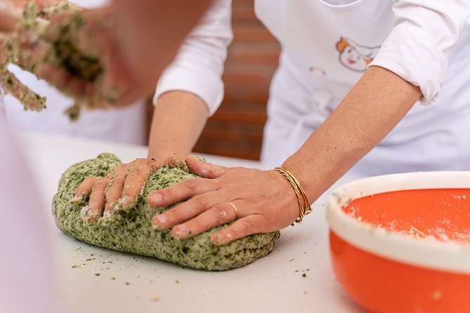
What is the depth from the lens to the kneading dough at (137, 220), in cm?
95.3
